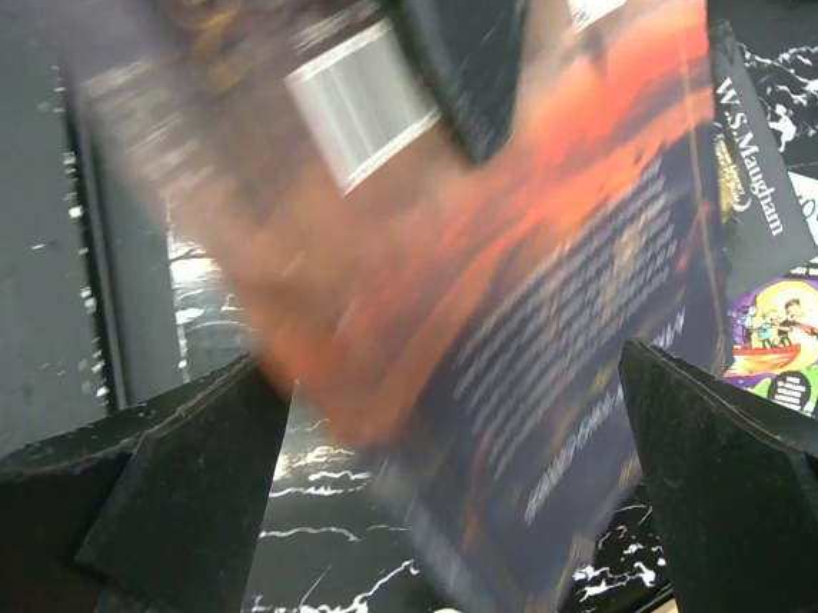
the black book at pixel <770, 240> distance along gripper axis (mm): 146
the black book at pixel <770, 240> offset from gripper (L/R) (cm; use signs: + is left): -18.4
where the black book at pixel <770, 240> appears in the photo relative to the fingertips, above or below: above
